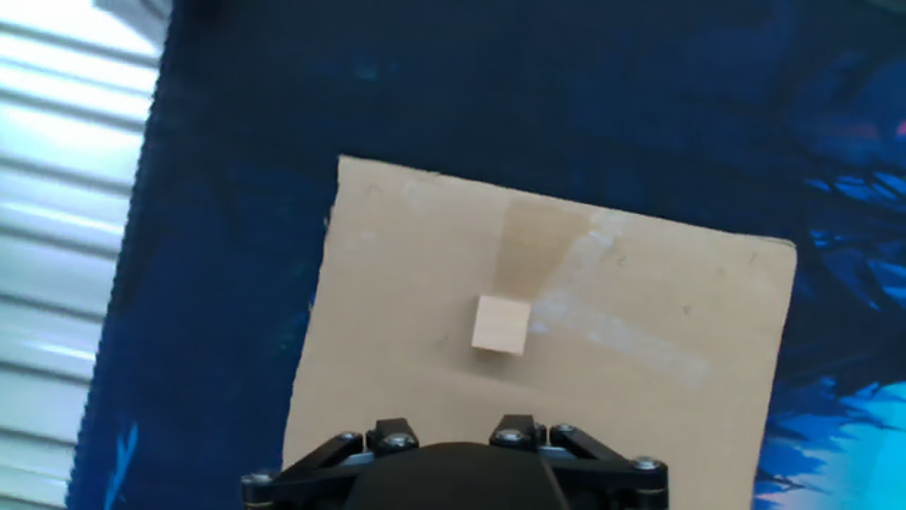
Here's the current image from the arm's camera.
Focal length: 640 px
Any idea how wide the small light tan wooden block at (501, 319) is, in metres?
0.030 m
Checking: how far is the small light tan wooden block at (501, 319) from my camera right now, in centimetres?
36.7 cm
